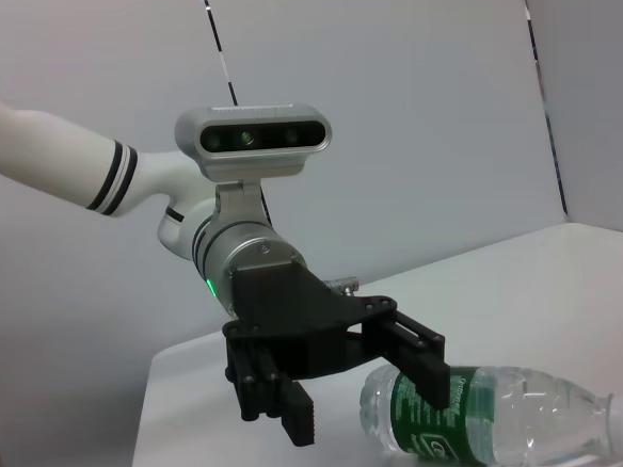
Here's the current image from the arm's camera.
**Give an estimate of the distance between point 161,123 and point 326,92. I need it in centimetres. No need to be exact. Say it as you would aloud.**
Twenty-one centimetres.

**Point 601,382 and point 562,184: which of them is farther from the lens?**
Point 562,184.

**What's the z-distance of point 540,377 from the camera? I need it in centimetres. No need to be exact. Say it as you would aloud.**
Thirty-nine centimetres.

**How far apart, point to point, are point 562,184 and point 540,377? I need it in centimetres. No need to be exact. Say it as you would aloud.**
Fifty-seven centimetres.

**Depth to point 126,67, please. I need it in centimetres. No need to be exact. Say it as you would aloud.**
Eighty-one centimetres.

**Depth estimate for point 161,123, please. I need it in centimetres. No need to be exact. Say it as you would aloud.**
Eighty-two centimetres.

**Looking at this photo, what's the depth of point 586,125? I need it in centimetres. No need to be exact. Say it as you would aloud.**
Eighty-one centimetres.

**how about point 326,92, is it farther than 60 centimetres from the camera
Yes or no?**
Yes.

